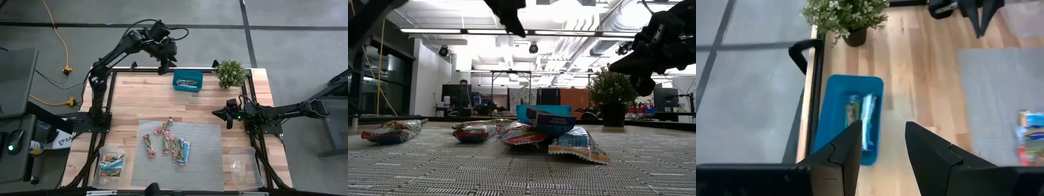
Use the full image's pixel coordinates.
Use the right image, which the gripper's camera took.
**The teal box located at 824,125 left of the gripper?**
yep

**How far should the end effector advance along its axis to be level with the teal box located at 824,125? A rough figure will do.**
Ignoring sideways offset, the teal box located at 824,125 is ahead of the fingertips along the gripper's pointing direction by 25 centimetres.

